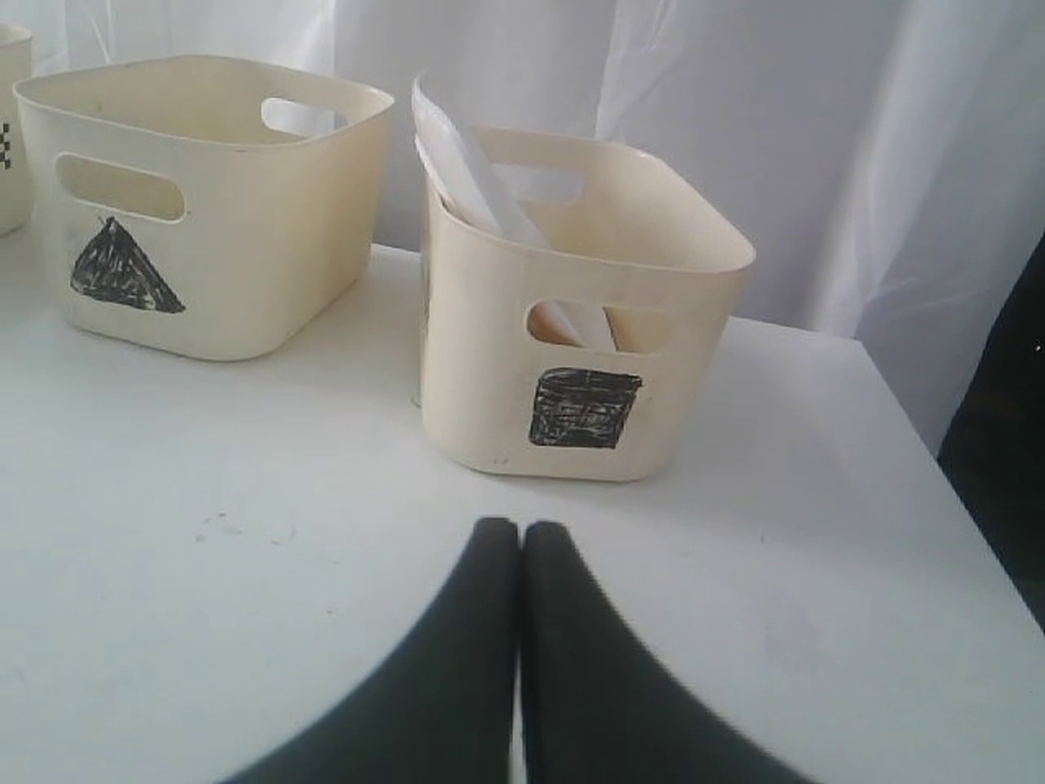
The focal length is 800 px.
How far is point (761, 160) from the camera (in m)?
0.746
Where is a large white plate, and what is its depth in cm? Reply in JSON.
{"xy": [464, 154], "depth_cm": 38.4}
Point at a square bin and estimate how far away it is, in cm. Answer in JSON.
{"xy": [572, 311], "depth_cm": 43.5}
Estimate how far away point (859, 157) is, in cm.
74.2
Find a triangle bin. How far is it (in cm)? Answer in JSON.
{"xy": [203, 203], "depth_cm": 45.6}
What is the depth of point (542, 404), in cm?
43.5
